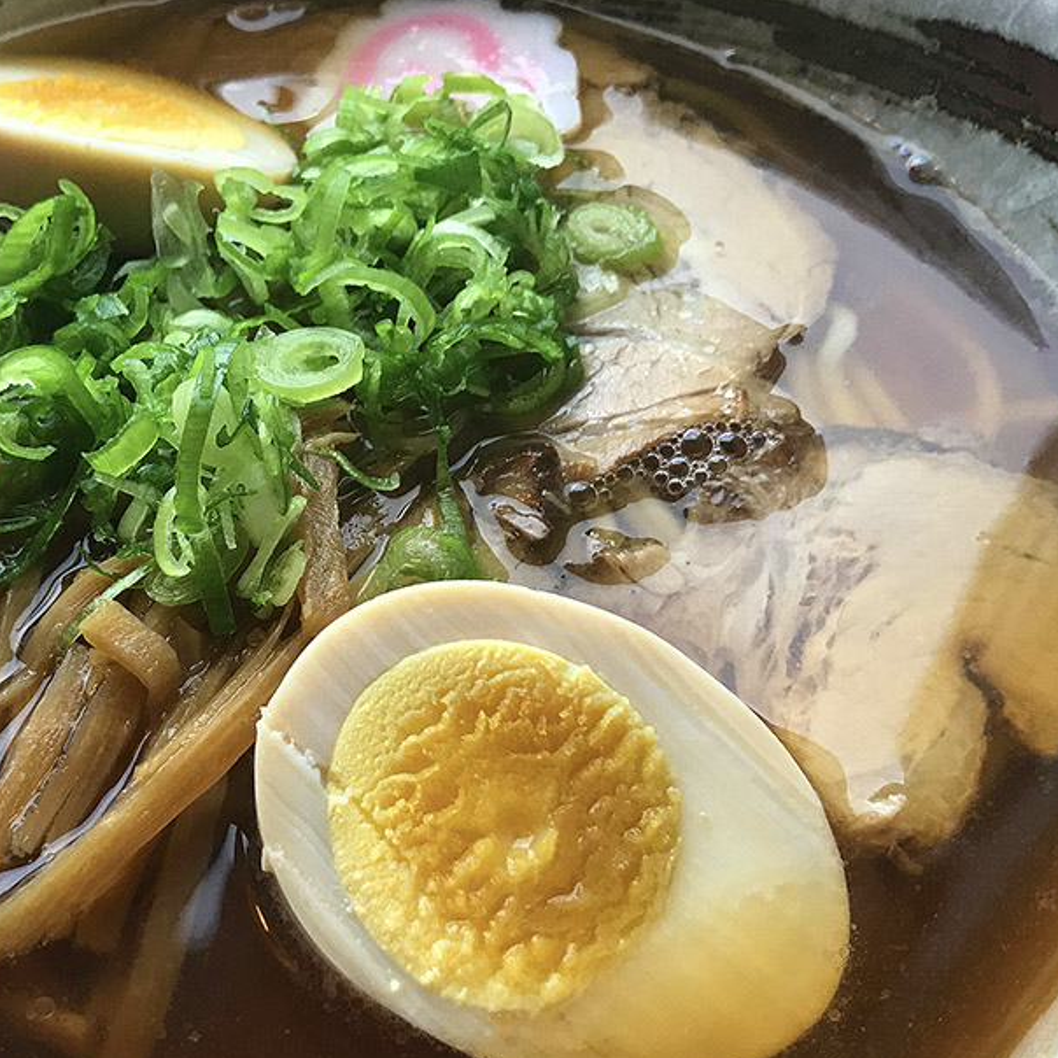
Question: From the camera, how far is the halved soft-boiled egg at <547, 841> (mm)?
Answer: 147 mm

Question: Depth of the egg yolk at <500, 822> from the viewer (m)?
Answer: 0.149 m

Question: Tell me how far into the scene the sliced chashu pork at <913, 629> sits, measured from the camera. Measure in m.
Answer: 0.169 m

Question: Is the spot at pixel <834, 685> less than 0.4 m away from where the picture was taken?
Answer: Yep

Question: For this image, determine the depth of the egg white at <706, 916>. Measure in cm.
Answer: 14.8 cm

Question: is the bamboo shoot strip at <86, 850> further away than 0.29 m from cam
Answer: Nope

